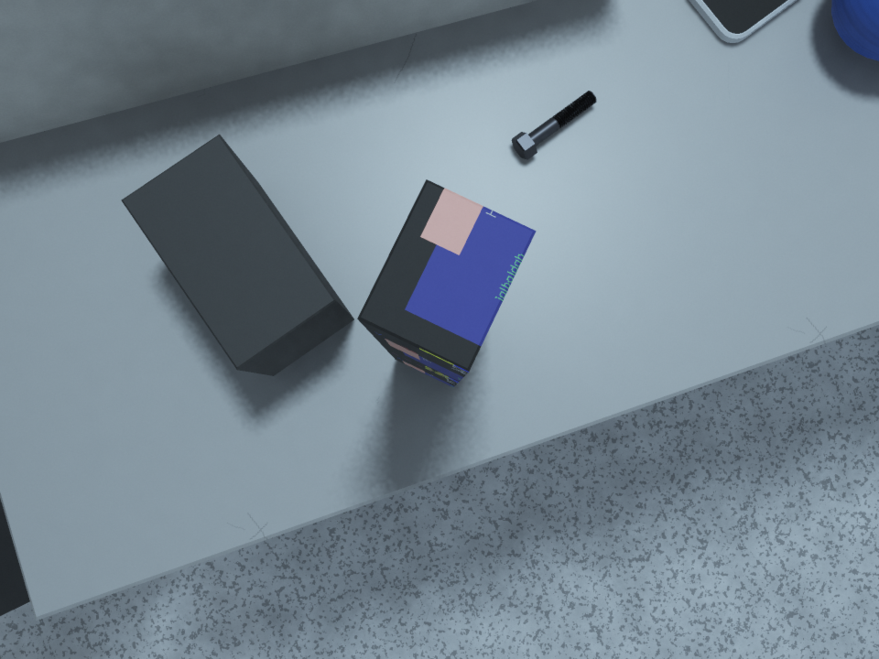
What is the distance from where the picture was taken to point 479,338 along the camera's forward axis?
0.690 ft

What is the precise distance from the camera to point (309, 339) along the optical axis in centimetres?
37.7

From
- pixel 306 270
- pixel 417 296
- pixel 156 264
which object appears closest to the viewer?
pixel 417 296

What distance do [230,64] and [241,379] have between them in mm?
165

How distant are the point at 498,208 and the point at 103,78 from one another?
0.210m

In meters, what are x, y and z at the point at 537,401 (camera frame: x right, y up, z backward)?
(0.051, -0.038, -0.407)

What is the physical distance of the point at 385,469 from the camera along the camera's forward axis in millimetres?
403

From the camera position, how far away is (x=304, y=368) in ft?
1.338

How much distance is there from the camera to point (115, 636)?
48.59 inches

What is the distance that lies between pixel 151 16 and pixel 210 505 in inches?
9.36

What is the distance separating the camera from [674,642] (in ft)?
4.056

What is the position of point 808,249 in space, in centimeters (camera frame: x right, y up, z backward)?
(19.8, 4.3, -41.5)

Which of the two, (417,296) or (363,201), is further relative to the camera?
(363,201)

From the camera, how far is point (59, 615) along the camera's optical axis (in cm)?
123.7

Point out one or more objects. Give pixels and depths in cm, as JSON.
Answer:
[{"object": "bolt", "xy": [551, 126], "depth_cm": 41.1}]

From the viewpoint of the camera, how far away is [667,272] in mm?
413

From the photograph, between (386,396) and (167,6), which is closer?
(167,6)

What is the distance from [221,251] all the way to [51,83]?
0.132m
